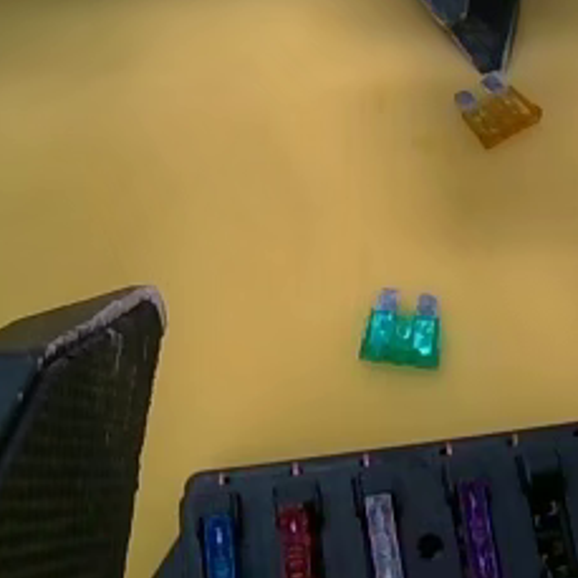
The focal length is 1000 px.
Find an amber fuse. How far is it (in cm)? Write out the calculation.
Location: (503, 112)
Endpoints: (468, 125), (523, 93)
Span in pixels = √((523 − 468)² + (125 − 93)²) = 64 px
True span ≈ 1.8 cm
Distance from the camera = focal length × true span / span in pixels = 1000 × 1.8 / 64 = 28.1 cm
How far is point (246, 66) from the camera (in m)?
0.27
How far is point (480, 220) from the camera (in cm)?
25.2
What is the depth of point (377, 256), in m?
0.24
